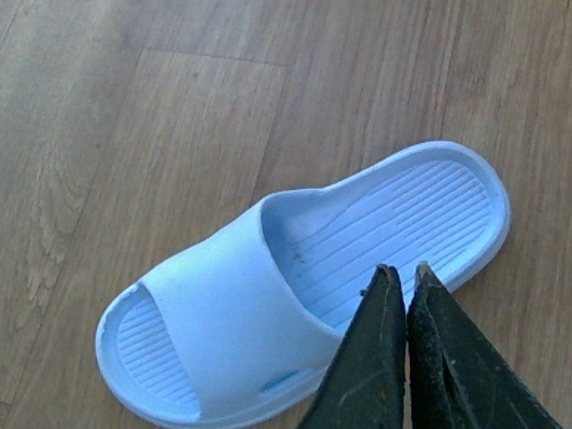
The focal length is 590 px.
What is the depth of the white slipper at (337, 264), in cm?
32.3
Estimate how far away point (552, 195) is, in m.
0.352
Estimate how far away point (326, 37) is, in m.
0.407
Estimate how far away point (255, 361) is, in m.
0.296
